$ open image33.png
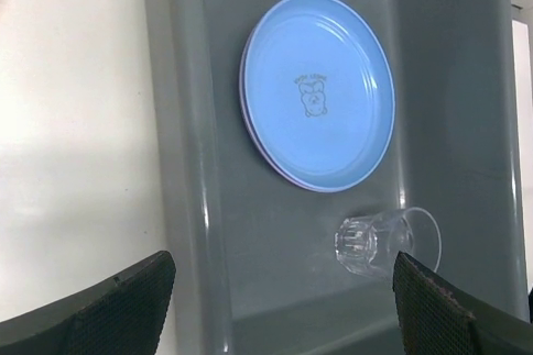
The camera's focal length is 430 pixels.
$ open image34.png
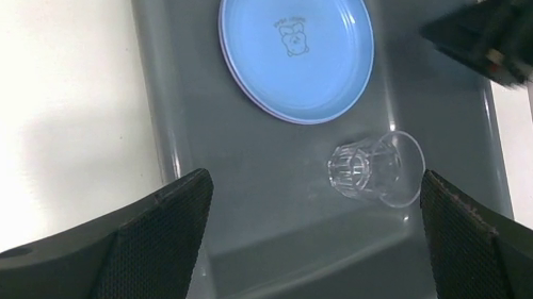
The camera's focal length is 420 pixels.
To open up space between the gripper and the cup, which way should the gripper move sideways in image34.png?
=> left
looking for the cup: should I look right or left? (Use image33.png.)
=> right
